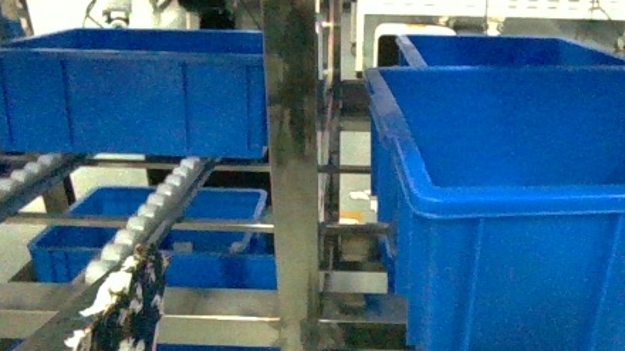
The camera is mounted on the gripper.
What lateral and vertical jog brings the TCP onto the line toward the big container at (x=509, y=277)? A rough figure will do. Reply in plain English.
Answer:
To aim the arm at the big container at (x=509, y=277), jog it 4 in to the right and 9 in down.
Ignoring left-right and up-down, how far ahead of the fingers along the gripper's axis is the big container at (x=509, y=277)? A rough figure will do. Reply in plain English.
Answer:
The forward distance from the fingertips along the tool axis to the big container at (x=509, y=277) is 9 in.
